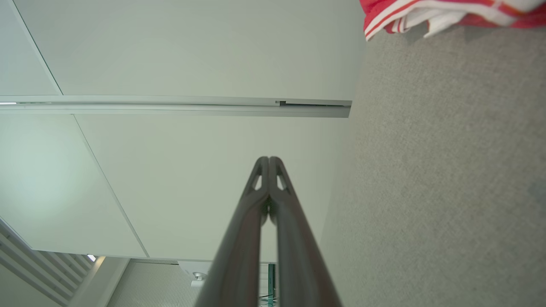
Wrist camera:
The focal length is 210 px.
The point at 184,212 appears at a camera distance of 104 cm.
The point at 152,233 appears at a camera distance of 115 cm.
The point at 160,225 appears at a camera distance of 110 cm.
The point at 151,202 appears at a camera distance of 101 cm.
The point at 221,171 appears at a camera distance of 89 cm.
